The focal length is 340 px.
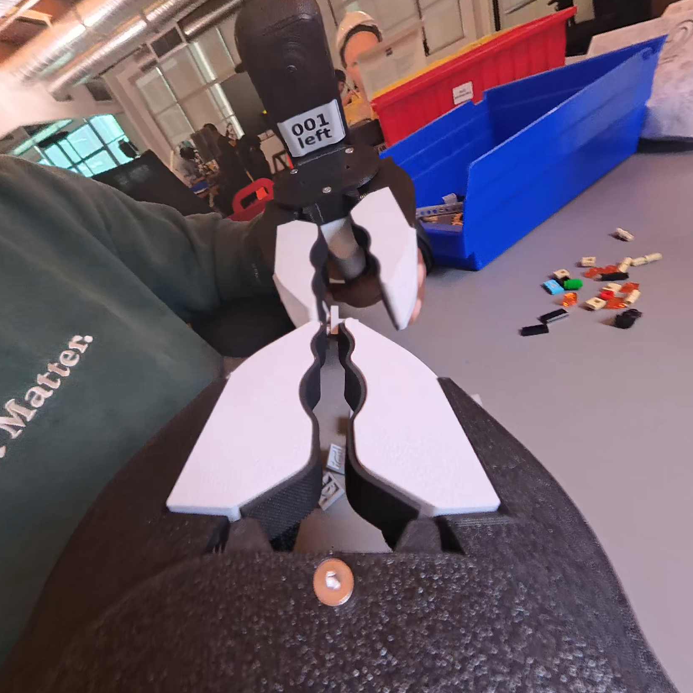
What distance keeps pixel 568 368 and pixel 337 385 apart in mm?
164

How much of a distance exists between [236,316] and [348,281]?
23.5 centimetres

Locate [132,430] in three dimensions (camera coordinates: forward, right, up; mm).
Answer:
(239, -156, -60)

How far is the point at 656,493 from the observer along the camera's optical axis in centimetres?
15.5

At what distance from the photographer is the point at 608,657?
4.7 centimetres

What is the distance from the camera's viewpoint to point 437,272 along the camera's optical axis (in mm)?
367

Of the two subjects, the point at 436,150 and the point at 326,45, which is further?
the point at 436,150

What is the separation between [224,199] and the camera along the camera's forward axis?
3.891 meters

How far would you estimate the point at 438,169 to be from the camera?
19.41 inches

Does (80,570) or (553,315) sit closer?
(80,570)

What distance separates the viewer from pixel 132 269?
35.5 cm

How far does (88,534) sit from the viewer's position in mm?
57

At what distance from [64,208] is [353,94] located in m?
1.502

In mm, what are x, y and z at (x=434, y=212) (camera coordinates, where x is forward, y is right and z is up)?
(447, 114, 177)

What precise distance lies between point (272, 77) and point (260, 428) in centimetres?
19.4

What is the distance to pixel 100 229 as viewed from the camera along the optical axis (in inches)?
12.68

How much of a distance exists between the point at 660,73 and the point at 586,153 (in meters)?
0.134

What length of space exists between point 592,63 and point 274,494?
55.8 centimetres

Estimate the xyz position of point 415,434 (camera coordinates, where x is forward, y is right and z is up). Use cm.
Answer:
(7.9, 1.6, -2.0)

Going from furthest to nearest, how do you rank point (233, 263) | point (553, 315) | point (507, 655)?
1. point (233, 263)
2. point (553, 315)
3. point (507, 655)

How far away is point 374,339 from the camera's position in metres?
0.113

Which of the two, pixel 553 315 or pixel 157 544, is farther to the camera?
pixel 553 315

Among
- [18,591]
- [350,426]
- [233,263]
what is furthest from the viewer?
[233,263]
